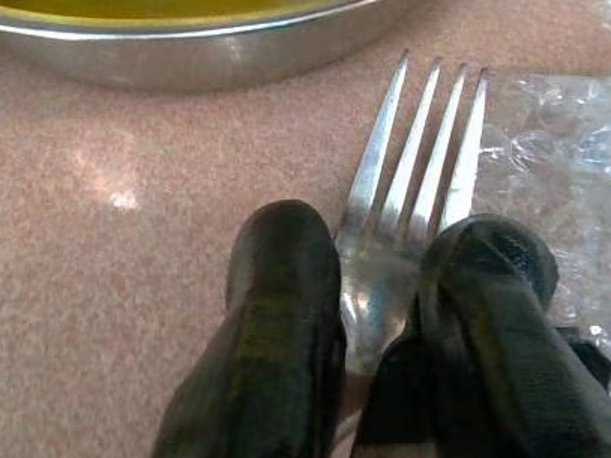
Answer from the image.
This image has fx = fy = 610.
Q1. Need to know the nearer one: point 21,452 or the silver metal fork near 412,191.
A1. point 21,452

Q2. I want to know how far point 74,167 is from the camera. (Unit: cm) Digits only.
A2. 13.3

Q3. Work out how far point 9,238 is from the camera's viewpoint. (Unit: cm) Digits only.
A3. 12.2

